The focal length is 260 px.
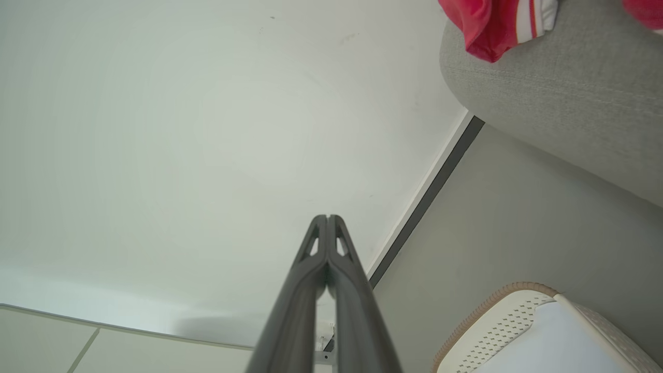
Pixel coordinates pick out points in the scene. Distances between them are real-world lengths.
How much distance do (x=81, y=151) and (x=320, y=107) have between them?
61.7cm

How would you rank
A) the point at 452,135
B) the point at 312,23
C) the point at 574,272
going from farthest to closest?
the point at 452,135 > the point at 312,23 > the point at 574,272

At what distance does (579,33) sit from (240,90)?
590mm

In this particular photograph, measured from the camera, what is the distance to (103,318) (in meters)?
0.828

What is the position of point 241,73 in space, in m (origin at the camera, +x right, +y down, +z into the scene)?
(-0.202, -0.301, 0.565)

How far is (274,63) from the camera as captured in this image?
1.837ft

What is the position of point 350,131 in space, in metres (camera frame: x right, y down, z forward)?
(0.051, -0.198, 0.657)

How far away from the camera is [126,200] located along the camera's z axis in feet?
2.323

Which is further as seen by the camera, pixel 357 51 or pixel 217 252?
pixel 217 252

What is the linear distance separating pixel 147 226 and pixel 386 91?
30.93 inches

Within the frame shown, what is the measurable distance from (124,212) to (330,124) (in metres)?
0.653

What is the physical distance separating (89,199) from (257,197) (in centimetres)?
47.0

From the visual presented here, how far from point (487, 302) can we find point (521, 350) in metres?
0.118

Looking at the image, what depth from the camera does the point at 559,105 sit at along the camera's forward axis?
200 millimetres

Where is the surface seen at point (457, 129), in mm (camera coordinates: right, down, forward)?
(335, -208, 669)

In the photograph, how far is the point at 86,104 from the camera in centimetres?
56.4

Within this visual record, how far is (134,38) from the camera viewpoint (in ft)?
1.667

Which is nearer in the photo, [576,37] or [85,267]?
[576,37]

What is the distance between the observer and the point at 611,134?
0.168m

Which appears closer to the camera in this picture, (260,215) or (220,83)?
(220,83)

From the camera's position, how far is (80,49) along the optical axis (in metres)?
0.505

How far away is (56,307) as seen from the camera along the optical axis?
80.4cm

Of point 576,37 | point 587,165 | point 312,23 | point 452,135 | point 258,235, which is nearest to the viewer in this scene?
point 576,37
